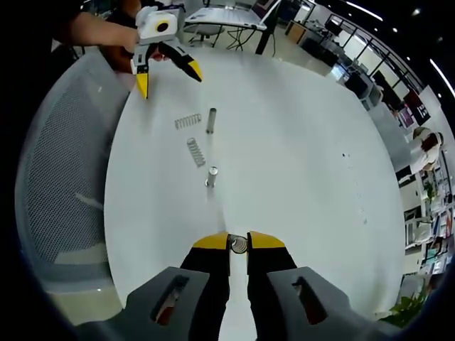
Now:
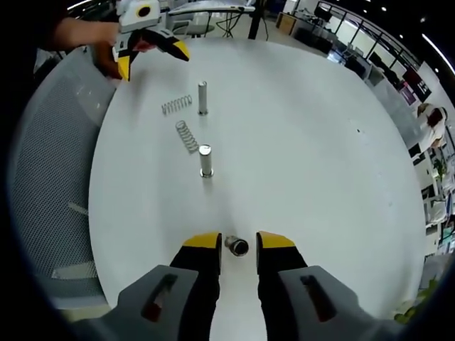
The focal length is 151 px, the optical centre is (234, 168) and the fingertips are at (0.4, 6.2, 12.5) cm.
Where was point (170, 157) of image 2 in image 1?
[181, 168]
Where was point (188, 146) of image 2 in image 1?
[196, 160]
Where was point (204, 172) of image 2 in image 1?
[208, 183]
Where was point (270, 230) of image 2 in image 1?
[261, 231]
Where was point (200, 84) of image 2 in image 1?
[211, 108]
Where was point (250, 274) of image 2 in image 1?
[240, 274]
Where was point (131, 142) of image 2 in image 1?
[146, 150]
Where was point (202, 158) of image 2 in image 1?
[210, 176]
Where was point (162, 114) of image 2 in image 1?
[174, 128]
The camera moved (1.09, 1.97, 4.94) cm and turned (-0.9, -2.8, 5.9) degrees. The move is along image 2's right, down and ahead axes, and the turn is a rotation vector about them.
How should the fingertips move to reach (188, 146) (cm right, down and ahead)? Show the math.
Same point in image 1: (196, 160)
Lens distortion: small
Corrected for the turn = (196, 160) rotated by (0.9, 2.8, -5.9) degrees = (203, 161)
Disparity in x = 203 - 188 = 15 px
Pixels from centre = 203 - 234 = -31 px
Depth = (focal length * move right - pixels from centre * move ahead) / disparity = (151 * 1.09 - (-31) * 4.94) / 15 = (164.59 - (-153.14)) / 15 = 317.73 / 15 = 21.2 cm
Right of the camera ≈ -6.8 cm
Down from the camera ≈ -3.2 cm
Offset = (right, down, depth) - fingertips = (-6.8, -3.2, 21.2) - (0.4, 6.2, 12.5) = (-7.2, -9.4, 8.7) cm
Would the fingertips close on that exact spot? no
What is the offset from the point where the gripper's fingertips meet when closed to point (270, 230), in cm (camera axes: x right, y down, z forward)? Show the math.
Same point in image 1: (261, 231)
Lens distortion: small
Corrected for the turn = (261, 231) rotated by (0.9, 2.8, -5.9) degrees = (275, 225)
Disparity in x = 275 - 270 = 5 px, too small to triangulate
Estimated depth ≈ 17.1 cm
Right of the camera ≈ 4.5 cm
Down from the camera ≈ 7.7 cm
Offset = (right, down, depth) - fingertips = (4.5, 7.7, 17.1) - (0.4, 6.2, 12.5) = (4.1, 1.5, 4.6) cm
Would the fingertips close on that exact spot? no
